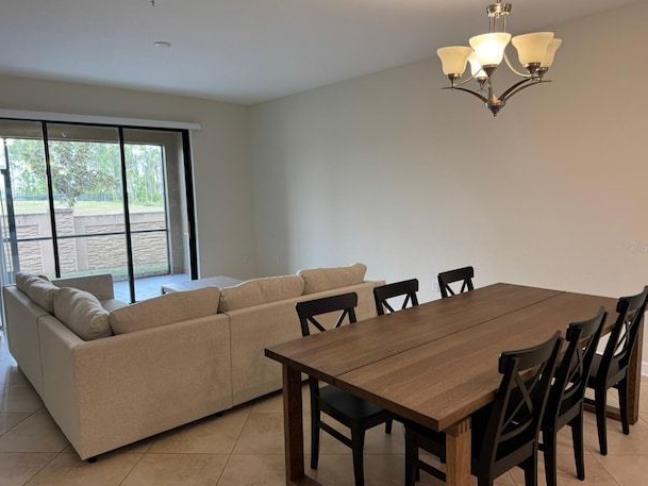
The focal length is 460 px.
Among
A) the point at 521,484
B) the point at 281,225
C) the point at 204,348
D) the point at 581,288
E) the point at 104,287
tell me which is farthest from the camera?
the point at 281,225

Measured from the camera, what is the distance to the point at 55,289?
10.1 ft

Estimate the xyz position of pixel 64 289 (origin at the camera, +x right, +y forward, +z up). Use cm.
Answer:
(-165, 295, -30)

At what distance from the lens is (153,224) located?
6368 millimetres

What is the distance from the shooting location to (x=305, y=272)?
11.3ft

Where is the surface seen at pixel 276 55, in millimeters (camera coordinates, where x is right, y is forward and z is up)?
(-453, 4408, 1773)

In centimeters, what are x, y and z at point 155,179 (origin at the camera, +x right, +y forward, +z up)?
(-230, 637, 87)

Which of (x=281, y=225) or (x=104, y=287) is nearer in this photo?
(x=104, y=287)

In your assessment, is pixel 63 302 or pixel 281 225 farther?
pixel 281 225

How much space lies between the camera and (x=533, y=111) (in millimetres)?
3928

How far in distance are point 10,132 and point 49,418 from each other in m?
3.57

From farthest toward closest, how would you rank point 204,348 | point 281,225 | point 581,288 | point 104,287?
point 281,225, point 104,287, point 581,288, point 204,348

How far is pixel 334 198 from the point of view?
5826 mm

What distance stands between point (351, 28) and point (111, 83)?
3.23 m

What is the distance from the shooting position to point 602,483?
2215mm

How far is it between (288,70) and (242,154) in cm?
226

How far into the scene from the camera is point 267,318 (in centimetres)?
308

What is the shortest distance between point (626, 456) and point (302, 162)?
4768 millimetres

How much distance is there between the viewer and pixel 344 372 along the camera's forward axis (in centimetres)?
183

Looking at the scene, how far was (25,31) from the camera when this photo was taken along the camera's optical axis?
3617 millimetres

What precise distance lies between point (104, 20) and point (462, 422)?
3588 mm

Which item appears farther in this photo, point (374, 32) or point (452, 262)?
point (452, 262)

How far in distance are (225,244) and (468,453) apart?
223 inches
